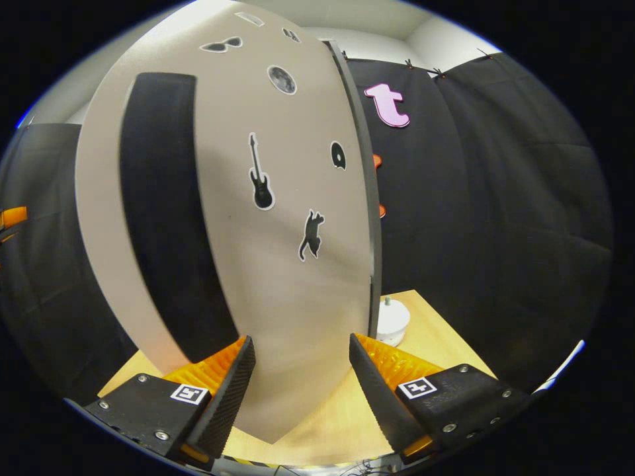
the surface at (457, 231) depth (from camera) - 94.7 centimeters
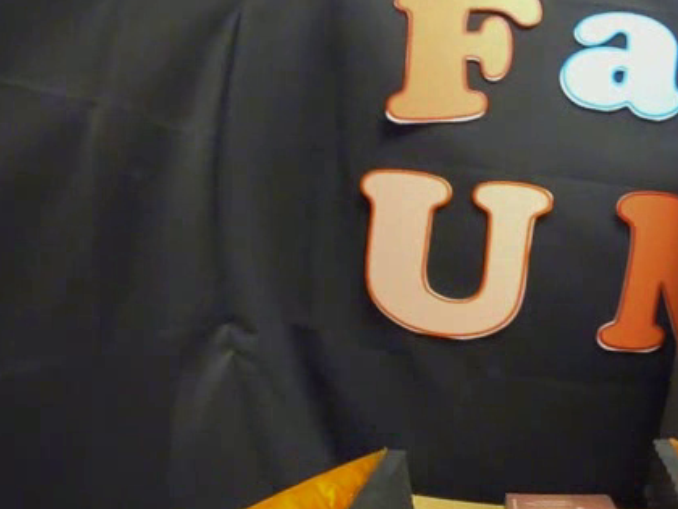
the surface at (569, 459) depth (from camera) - 83.6 centimeters
